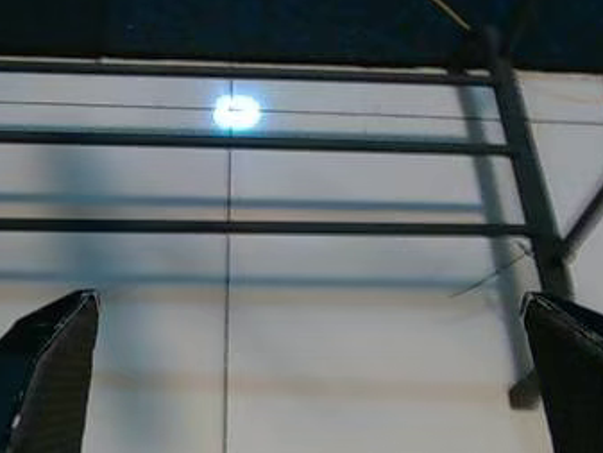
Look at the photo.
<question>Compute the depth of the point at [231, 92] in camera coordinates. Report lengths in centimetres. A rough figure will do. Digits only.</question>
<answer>100</answer>
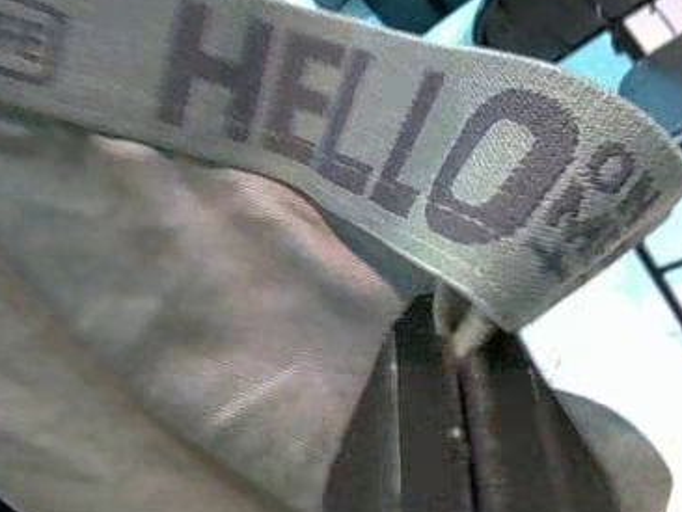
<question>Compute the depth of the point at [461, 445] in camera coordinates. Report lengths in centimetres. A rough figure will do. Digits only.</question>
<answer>8</answer>
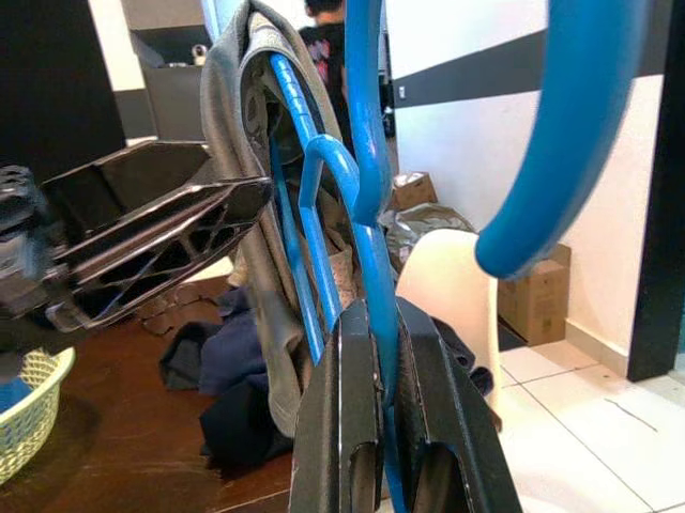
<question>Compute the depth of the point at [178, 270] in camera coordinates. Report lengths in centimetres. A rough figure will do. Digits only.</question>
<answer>13</answer>
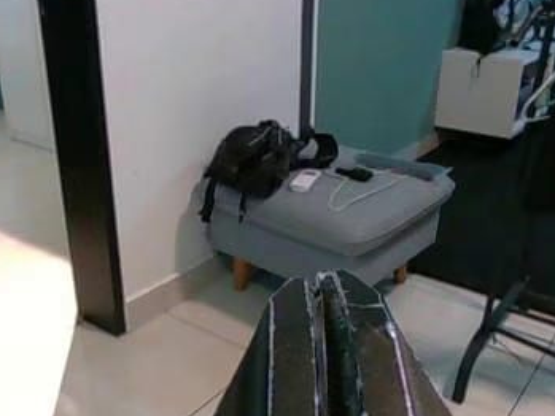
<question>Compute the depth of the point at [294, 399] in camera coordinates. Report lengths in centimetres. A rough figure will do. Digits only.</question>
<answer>7</answer>
